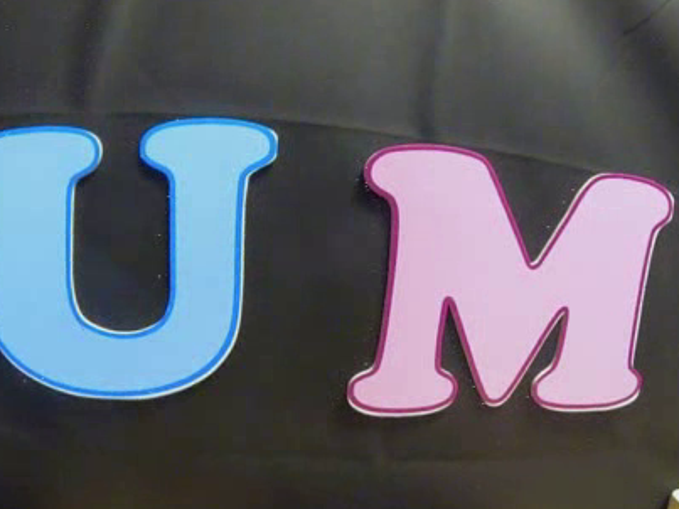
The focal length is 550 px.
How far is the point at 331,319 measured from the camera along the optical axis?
0.526 metres

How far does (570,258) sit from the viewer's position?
0.529m

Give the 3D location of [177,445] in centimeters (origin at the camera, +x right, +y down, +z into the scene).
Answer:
(-17.9, 23.0, 52.5)

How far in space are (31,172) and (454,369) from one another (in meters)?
0.498

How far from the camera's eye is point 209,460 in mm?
530

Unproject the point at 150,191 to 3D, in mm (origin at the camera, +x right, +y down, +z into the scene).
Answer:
(-184, -75, 500)

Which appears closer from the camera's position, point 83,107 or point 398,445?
point 83,107

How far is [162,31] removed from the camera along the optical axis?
507 mm

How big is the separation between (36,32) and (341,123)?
0.374m

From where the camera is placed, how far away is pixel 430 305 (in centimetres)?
52.8

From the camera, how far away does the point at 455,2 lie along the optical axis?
0.532m

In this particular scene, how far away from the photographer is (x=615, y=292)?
0.532 meters

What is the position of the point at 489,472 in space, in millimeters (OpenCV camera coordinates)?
(174, 280, 547)

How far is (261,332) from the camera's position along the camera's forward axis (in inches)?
20.59

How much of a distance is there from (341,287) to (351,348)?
0.071 metres

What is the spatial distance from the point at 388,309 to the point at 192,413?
240 mm

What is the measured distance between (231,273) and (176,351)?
10.4 cm

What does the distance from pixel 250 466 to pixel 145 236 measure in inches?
11.75

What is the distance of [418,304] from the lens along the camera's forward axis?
1.730 feet
